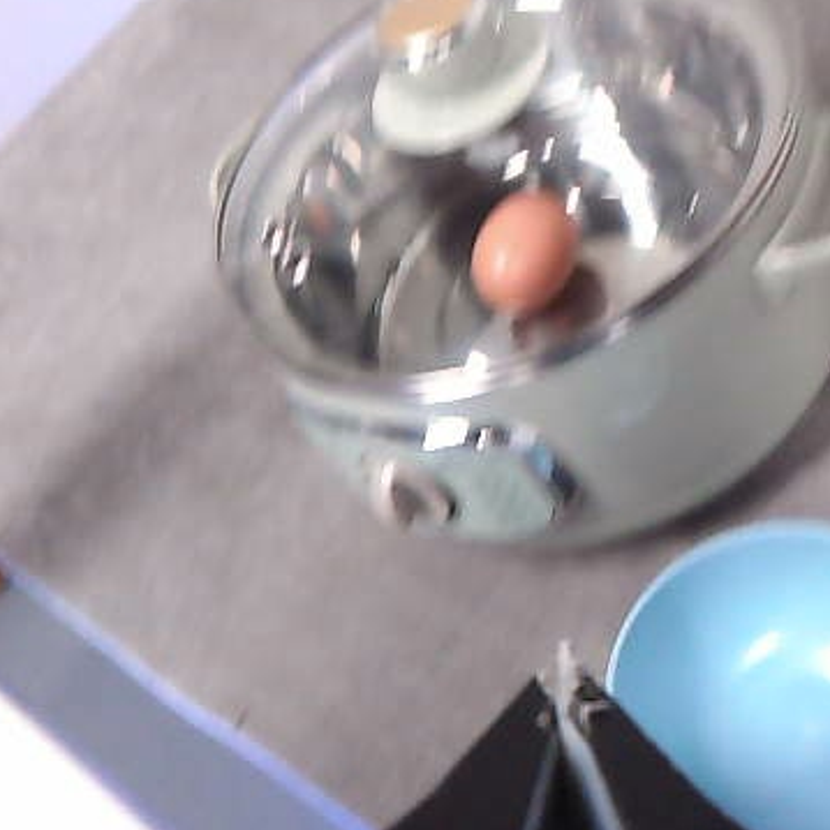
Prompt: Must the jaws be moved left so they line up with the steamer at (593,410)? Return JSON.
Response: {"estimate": false}

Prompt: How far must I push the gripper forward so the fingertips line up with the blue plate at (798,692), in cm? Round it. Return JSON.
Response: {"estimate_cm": 22}

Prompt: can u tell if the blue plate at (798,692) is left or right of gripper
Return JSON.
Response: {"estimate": "right"}

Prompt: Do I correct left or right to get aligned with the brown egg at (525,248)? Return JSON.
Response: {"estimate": "left"}

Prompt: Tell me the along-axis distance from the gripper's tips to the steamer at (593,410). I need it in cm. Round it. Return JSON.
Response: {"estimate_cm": 23}

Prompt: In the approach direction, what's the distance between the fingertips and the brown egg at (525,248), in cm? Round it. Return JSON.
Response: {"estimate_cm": 33}

